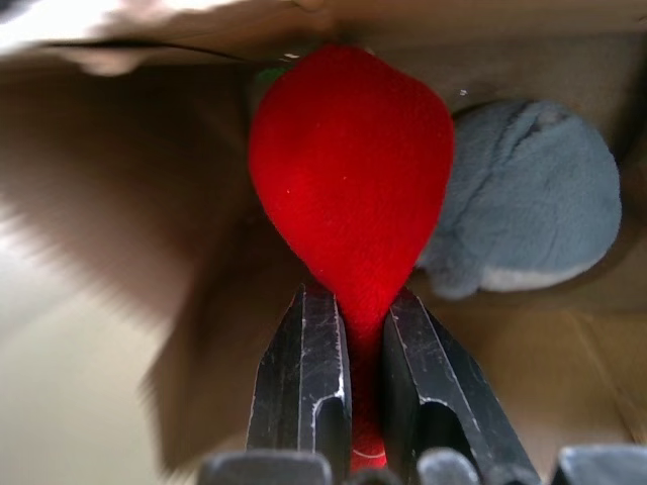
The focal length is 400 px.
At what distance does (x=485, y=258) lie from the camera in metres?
0.151

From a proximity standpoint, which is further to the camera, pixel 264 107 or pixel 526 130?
pixel 526 130

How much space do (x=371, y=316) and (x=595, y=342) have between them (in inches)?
5.60

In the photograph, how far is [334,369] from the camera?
0.062 meters

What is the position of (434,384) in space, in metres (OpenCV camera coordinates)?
(0.018, 0.022, 0.061)

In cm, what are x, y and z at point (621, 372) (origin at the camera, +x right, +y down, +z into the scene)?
(12.1, 5.2, 15.9)

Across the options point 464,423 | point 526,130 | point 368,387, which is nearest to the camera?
point 464,423

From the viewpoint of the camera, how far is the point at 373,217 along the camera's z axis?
7.7 cm

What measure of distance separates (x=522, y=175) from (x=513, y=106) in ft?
0.087

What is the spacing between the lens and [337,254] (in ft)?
0.254

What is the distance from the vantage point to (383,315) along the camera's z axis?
78 mm

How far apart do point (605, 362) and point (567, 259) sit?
0.053 metres

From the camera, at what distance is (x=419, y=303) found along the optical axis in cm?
7.8

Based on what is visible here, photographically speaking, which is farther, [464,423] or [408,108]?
[408,108]

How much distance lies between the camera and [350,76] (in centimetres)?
8.2

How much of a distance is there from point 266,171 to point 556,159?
115 mm

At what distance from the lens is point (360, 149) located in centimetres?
7.8

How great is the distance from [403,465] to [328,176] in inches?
2.07

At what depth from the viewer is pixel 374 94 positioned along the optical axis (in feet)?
0.263

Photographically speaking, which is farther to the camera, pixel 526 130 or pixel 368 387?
pixel 526 130

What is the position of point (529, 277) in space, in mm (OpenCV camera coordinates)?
(79, 13, 149)

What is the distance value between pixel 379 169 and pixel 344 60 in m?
0.026

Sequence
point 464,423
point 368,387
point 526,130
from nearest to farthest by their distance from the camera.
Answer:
point 464,423
point 368,387
point 526,130
